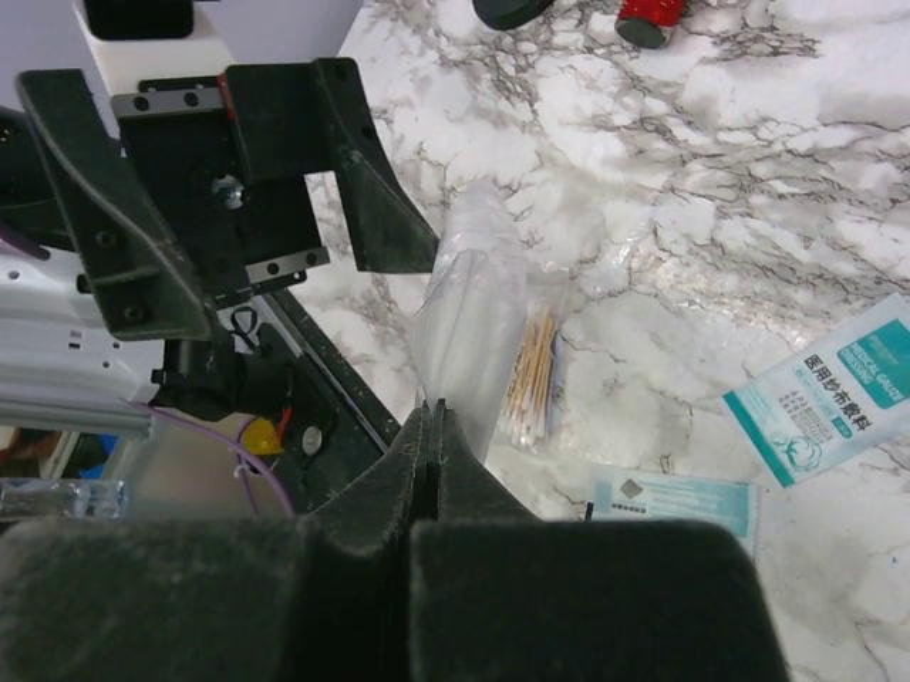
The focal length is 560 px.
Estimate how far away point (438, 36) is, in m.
0.57
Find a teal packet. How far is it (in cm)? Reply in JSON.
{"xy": [832, 401], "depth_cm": 28.9}
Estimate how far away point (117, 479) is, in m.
0.87
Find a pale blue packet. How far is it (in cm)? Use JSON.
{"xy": [623, 493], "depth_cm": 35.2}
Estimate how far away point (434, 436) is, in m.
0.12
